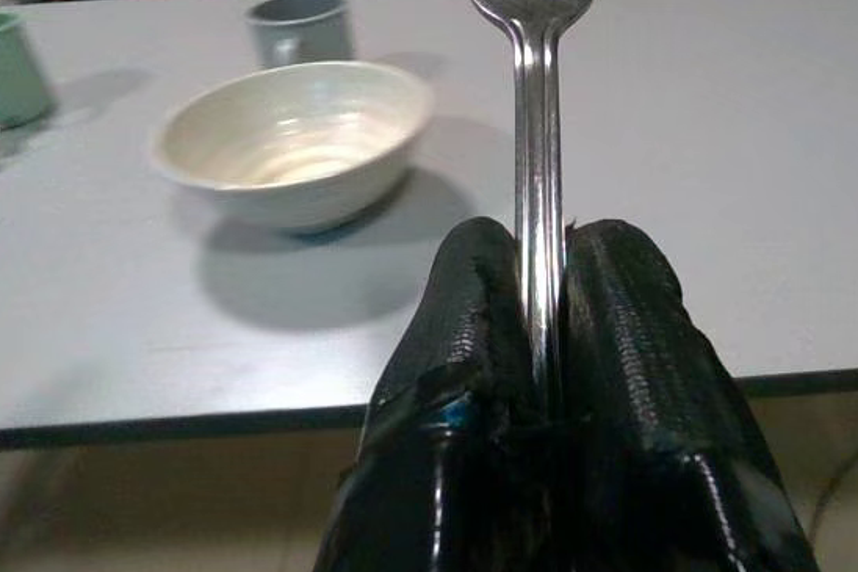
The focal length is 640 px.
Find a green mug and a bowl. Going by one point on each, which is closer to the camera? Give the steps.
Green mug: pixel (18, 88), depth ≈ 48.6 cm
Bowl: pixel (293, 148), depth ≈ 39.8 cm
Depths: 39.8 < 48.6
Answer: bowl
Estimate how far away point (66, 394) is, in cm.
27.5
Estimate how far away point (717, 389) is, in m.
0.062
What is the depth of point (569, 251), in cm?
8.8
